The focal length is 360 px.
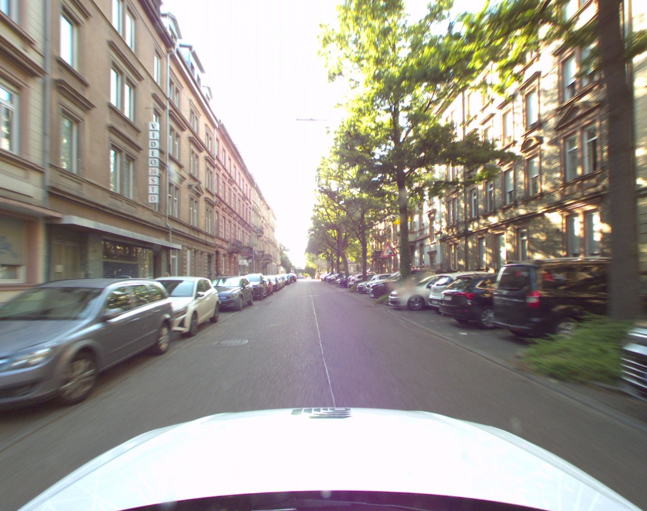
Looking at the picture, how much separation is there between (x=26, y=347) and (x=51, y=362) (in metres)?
0.29

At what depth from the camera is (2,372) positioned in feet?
11.8

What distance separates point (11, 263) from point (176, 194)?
45.8 ft

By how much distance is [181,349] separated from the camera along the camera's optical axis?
24.6 ft

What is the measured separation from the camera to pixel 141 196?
18.0 m

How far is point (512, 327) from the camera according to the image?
294 inches

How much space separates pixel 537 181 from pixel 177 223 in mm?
20880

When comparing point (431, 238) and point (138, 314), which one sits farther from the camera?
point (431, 238)

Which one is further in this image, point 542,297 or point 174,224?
point 174,224

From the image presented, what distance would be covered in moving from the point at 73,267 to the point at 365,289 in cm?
1892

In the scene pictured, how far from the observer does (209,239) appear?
99.2 ft

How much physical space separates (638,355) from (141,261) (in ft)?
64.2

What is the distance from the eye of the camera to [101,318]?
4.94 metres

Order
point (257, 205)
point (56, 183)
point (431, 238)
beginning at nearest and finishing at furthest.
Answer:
1. point (56, 183)
2. point (431, 238)
3. point (257, 205)

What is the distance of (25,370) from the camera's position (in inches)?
147

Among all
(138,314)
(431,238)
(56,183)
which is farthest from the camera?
(431,238)

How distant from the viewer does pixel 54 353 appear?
4.00 m

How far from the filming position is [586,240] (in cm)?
1548

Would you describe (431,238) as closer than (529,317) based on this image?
No

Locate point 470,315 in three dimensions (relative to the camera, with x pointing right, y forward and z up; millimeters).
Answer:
(3837, 9534, -1573)

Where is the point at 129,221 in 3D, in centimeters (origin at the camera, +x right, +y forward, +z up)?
(-889, 1649, 154)

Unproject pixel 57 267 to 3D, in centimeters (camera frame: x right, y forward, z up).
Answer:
(-900, 1211, -41)

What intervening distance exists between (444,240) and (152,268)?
22.8 meters
